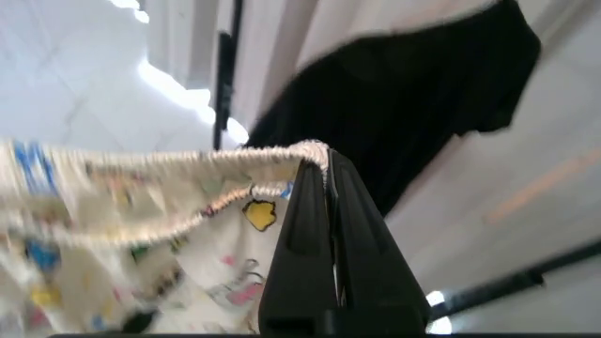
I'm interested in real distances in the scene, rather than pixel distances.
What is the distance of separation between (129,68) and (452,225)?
1.56m

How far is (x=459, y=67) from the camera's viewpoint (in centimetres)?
42.1

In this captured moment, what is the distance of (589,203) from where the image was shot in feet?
2.13

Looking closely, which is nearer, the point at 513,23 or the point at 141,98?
the point at 513,23

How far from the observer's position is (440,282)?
1.03 meters

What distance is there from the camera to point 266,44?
1.08 metres

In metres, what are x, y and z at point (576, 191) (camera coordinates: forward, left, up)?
(0.657, -0.610, -0.054)

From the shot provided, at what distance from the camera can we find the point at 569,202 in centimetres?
67.5

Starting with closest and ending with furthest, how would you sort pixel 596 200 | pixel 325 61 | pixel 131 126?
pixel 325 61 < pixel 596 200 < pixel 131 126

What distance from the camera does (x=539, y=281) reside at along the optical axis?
0.46 meters

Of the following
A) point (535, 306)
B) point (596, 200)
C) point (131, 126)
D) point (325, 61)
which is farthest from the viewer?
point (131, 126)

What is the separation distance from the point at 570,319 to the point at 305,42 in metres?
1.08

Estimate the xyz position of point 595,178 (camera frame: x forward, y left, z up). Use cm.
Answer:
(62.3, -62.0, -2.6)

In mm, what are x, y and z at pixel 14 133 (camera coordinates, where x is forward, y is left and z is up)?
(1102, 1045, 120)

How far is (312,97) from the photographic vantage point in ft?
1.39

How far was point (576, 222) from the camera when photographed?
684 mm

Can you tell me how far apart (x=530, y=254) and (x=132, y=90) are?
162.4 centimetres

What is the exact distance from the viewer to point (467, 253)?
92.2cm

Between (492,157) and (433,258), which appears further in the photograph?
(433,258)

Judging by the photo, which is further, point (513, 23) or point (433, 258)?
point (433, 258)

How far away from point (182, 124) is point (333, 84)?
112.1cm

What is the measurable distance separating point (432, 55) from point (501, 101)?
0.706 ft

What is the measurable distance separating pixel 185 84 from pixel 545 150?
1.39 m
